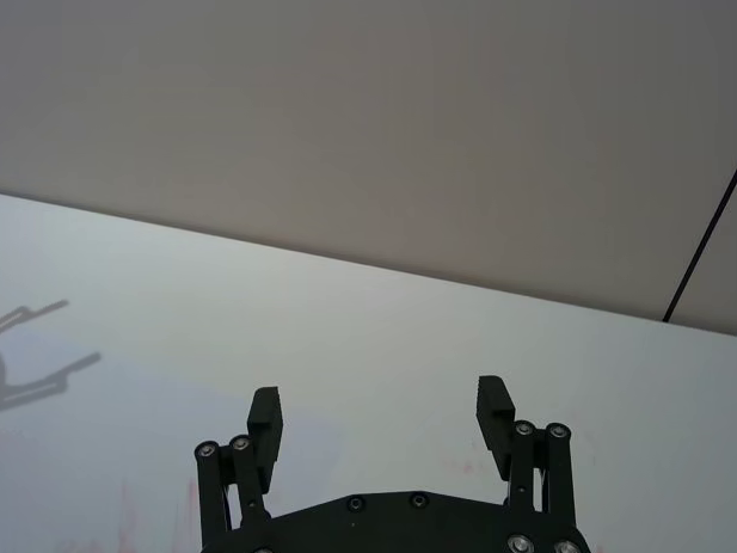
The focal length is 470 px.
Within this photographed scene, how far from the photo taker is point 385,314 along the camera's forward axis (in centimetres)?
40.4

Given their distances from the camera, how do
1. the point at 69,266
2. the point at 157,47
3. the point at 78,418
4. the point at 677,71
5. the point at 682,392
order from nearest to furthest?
the point at 677,71 < the point at 78,418 < the point at 682,392 < the point at 157,47 < the point at 69,266

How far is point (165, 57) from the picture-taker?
0.398m

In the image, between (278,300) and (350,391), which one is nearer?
(350,391)

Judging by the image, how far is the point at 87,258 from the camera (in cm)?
46.6

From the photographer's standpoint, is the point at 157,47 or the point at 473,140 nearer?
the point at 473,140

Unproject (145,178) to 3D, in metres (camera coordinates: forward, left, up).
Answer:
(0.490, 0.235, 0.103)

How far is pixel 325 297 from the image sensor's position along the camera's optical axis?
1.383 feet

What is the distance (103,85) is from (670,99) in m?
0.469

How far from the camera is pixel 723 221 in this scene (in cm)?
34.0

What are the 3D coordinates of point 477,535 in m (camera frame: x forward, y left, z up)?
(0.099, -0.023, -0.055)

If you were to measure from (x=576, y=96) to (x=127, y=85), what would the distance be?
1.257ft

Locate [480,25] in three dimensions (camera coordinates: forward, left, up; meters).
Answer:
(0.312, -0.075, 0.167)

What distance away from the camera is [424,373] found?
35.4 centimetres

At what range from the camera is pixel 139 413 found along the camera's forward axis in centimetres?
31.9

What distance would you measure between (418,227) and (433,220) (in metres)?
0.016

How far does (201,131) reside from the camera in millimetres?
433

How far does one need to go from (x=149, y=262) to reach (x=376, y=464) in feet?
1.009

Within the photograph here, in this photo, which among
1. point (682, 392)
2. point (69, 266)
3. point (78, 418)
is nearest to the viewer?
point (78, 418)

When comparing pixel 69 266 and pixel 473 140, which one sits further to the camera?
pixel 69 266

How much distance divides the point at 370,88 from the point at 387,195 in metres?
0.092

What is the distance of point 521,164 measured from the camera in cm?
36.0

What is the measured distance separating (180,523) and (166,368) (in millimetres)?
125
